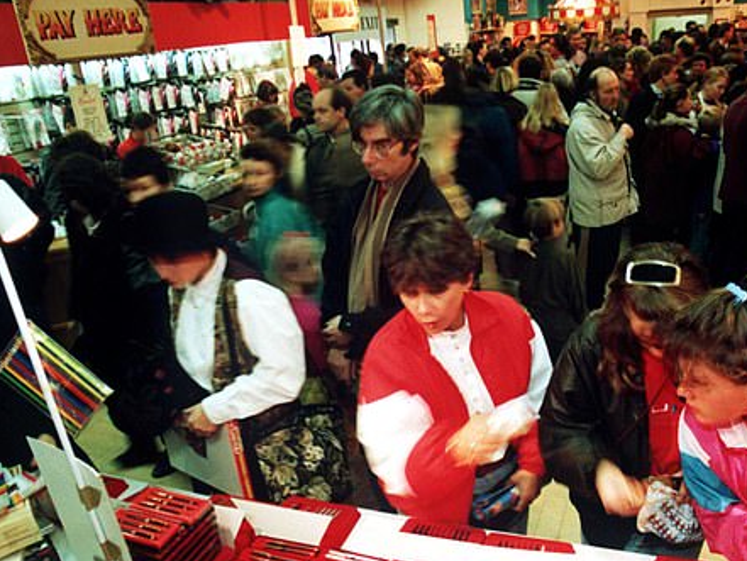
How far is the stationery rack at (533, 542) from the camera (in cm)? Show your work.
Edge pixels: (484, 538), (574, 549)
Actual span ≈ 22.5 cm
Span in pixels = √((574 - 484)² + (549 - 538)²) = 91 px
Focal length ≈ 630 px
Depth = focal length · actual span / span in pixels = 630 · 22.5 / 91 = 155.8 cm
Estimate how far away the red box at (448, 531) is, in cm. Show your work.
Edge pixels: (402, 525), (485, 537)
Actual span ≈ 21.8 cm
Span in pixels = √((485 - 402)² + (537 - 525)²) = 84 px
Depth = focal length · actual span / span in pixels = 630 · 21.8 / 84 = 163.5 cm
